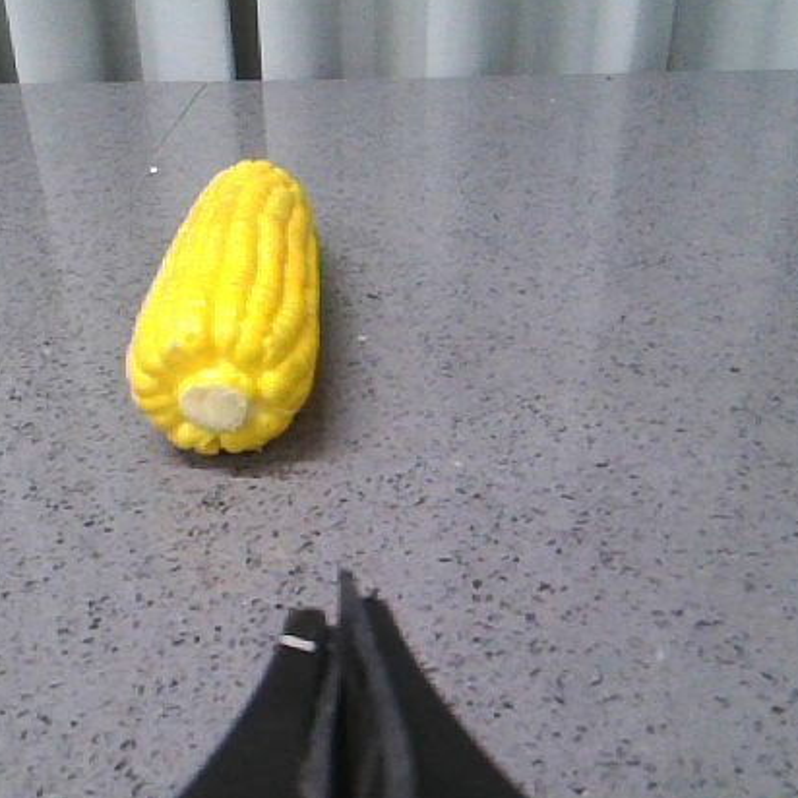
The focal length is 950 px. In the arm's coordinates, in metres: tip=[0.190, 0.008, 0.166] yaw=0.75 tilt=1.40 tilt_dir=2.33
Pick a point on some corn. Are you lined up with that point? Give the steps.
Corn: pixel (229, 310)
Going straight down, the gripper lands: below the image
Offset right in the image ~ -0.029 m
Offset up in the image ~ 0.139 m
Image right, in the arm's axes = (cos(yaw), sin(yaw)) = (cos(0.75), sin(0.75)) = (0.732, 0.682)
Image up, in the arm's axes = (-sin(yaw), cos(yaw)) = (-0.682, 0.732)
Move = offset right * image right + offset up * image up = -0.029 * (0.732, 0.682) + 0.139 * (-0.682, 0.732) = (-0.116, 0.082) m
New position = tip + move = (0.190, 0.008) + (-0.116, 0.082) = (0.074, 0.090) m
Distance to move = sqrt((-0.116)**2 + 0.082**2) = 0.142 m
Lined up (within 0.02 m)? 0.142 >= 0.02, so no
